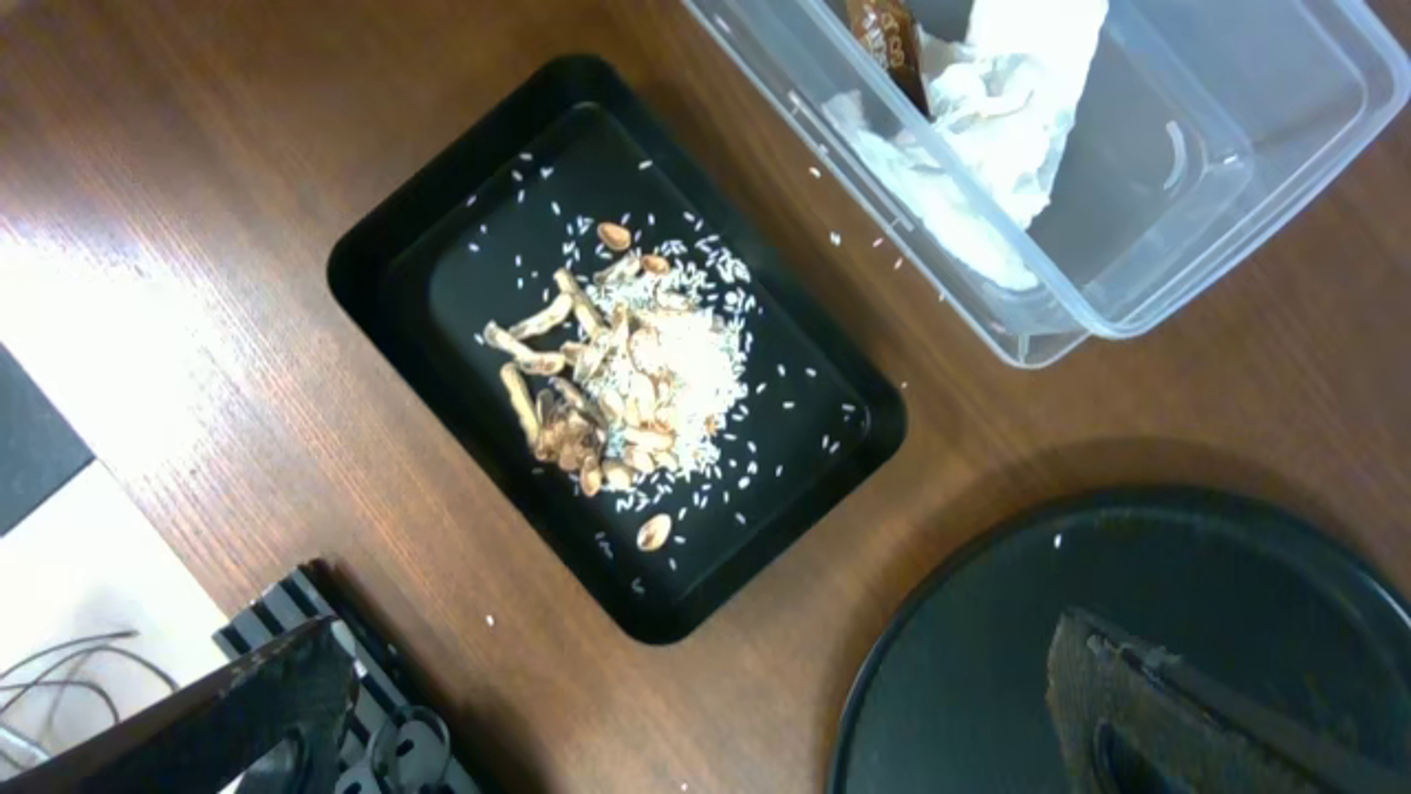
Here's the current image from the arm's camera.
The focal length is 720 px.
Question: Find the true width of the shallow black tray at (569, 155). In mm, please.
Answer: Around 276 mm across.

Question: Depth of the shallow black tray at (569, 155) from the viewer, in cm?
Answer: Roughly 40.8 cm from the viewpoint.

